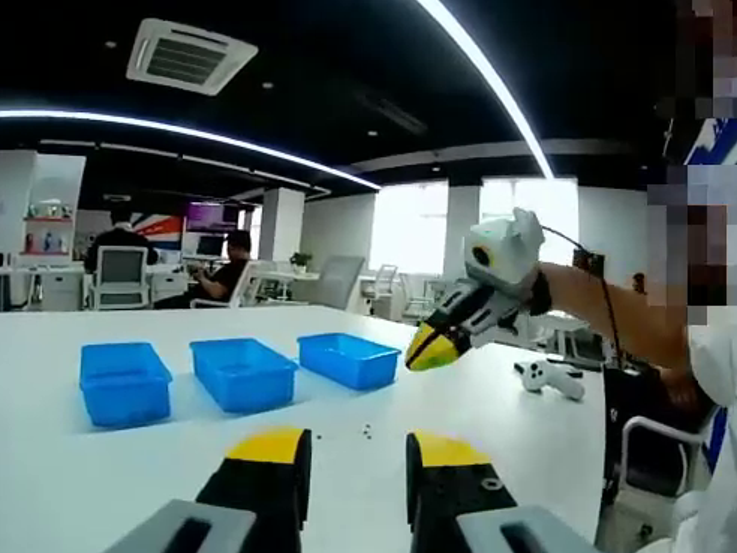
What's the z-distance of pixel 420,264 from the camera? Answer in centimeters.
504.6 cm
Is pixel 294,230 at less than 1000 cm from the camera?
yes
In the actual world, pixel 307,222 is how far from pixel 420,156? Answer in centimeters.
269.1 cm
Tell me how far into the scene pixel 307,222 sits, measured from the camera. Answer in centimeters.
608.5 cm
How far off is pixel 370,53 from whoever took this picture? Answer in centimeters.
217.2 cm
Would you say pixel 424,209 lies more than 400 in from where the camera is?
no
